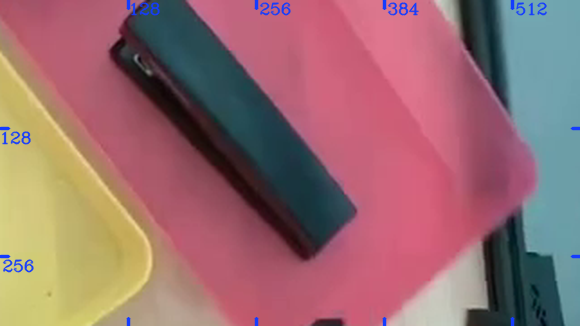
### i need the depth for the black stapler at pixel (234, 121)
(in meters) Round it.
0.28m

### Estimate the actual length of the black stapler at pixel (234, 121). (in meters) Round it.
0.14m

